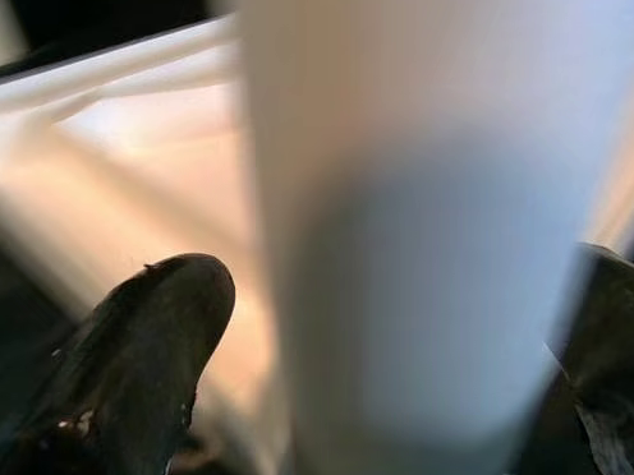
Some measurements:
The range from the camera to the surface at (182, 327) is 0.082 m.
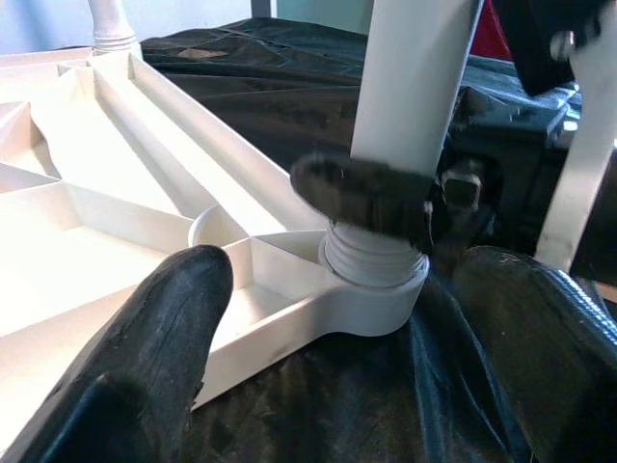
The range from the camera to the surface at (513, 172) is 0.127 m.
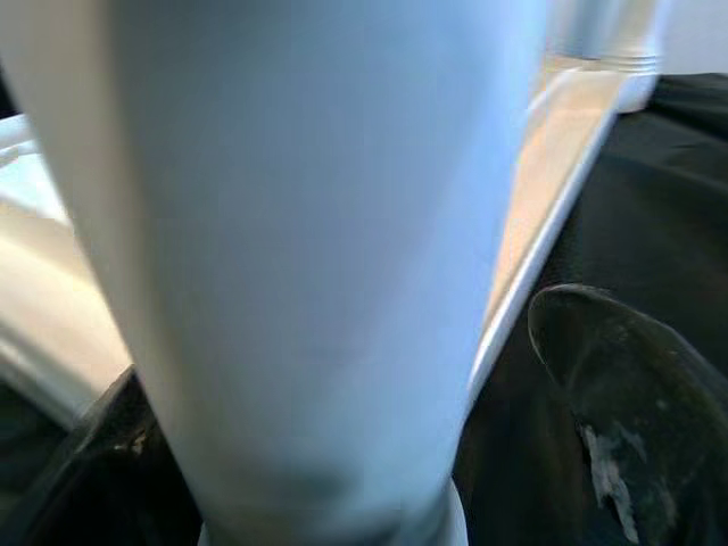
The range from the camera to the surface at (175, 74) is 0.042 m.
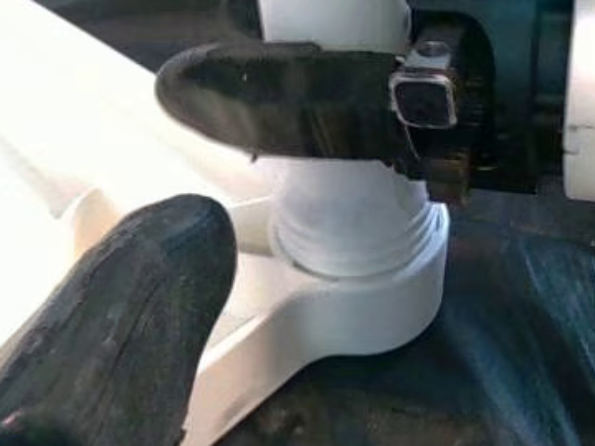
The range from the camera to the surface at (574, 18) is 0.111 m.
